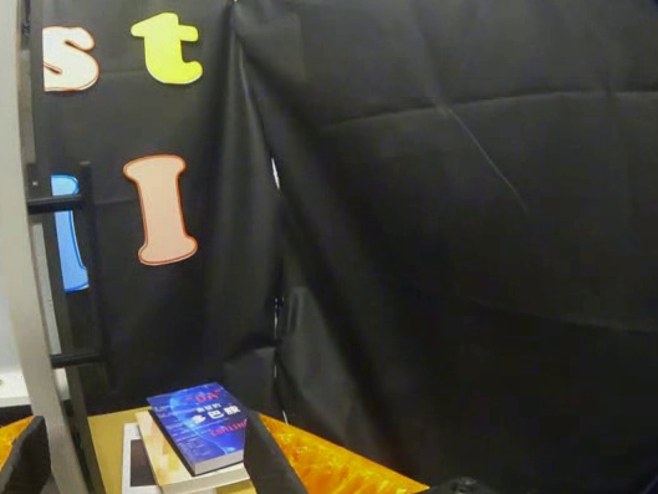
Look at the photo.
At what distance from the camera does the surface at (409,381) appear? I need it in mm.
Answer: 838 mm
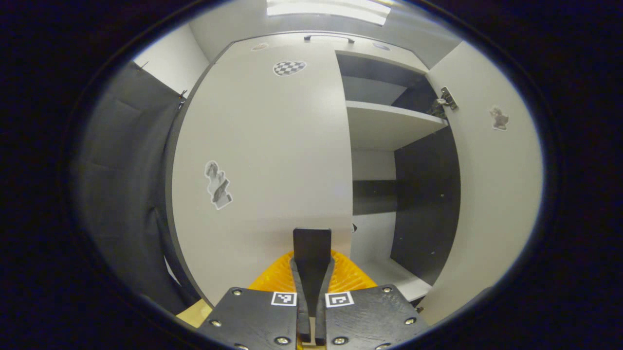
At what distance from the camera does the surface at (368,226) appear? I need it in mm.
Answer: 410 mm
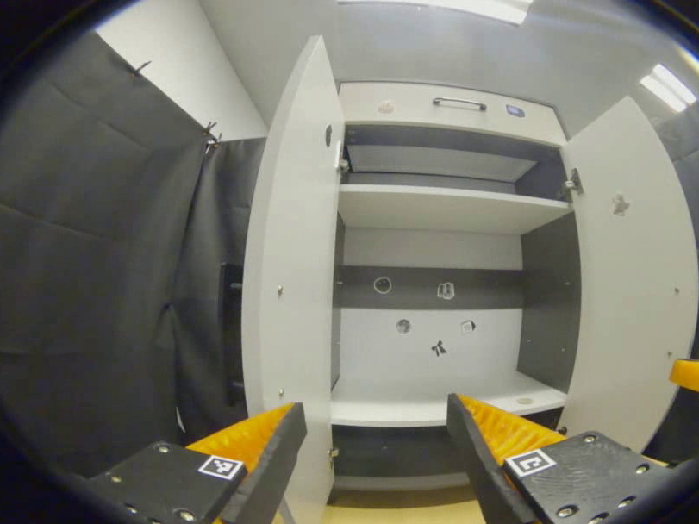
At what distance from the camera does the surface at (514,309) appear? I need it in mm.
Answer: 475 mm
